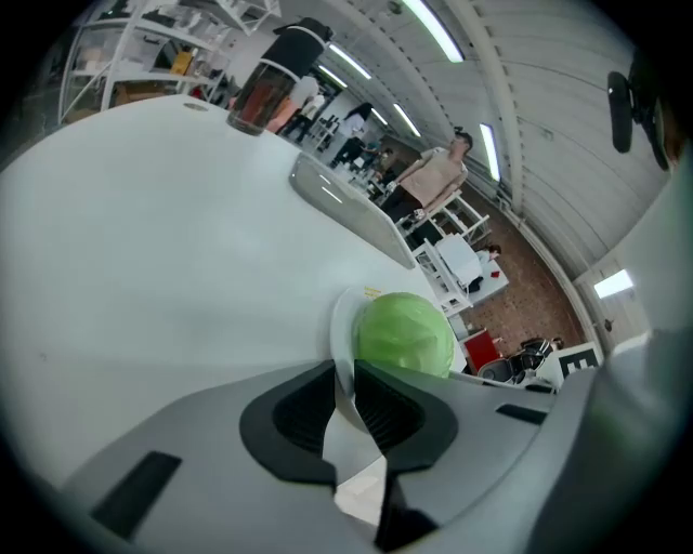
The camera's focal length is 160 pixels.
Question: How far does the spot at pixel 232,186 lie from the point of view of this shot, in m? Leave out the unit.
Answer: 0.139

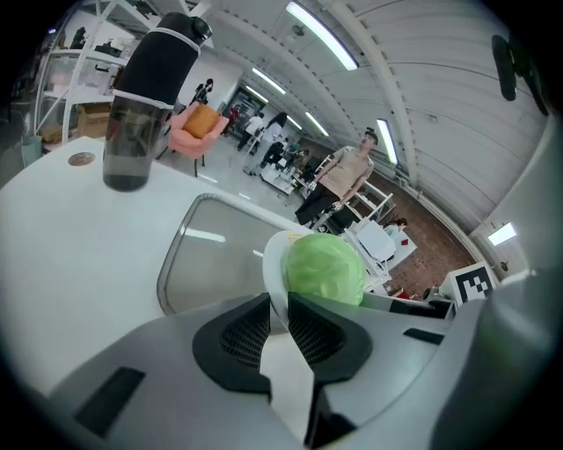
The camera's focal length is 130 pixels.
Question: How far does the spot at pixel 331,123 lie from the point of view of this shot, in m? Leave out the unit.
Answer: 3.813

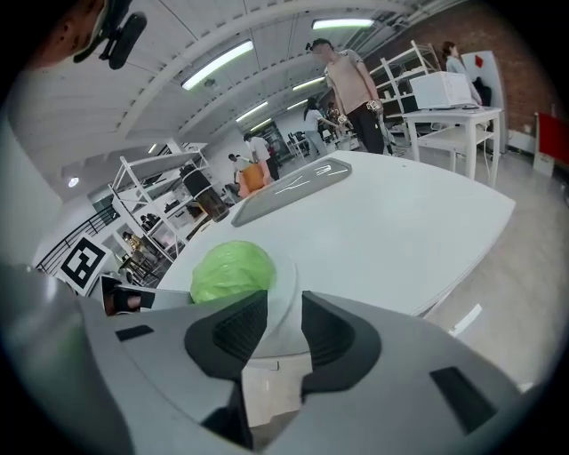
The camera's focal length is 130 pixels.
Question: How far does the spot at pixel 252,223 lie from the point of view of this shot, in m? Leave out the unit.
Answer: 0.331

